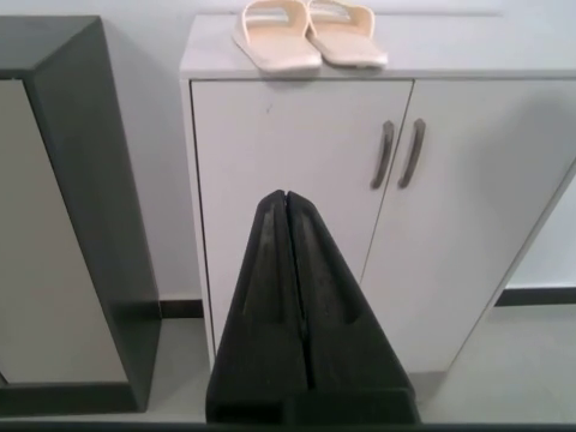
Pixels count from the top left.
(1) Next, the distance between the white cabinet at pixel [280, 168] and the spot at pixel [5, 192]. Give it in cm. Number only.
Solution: 34.1
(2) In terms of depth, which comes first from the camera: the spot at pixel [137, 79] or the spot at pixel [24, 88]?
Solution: spot at pixel [24, 88]
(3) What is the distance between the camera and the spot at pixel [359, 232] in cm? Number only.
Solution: 54.2
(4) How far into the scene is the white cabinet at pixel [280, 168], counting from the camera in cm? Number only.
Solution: 46.1
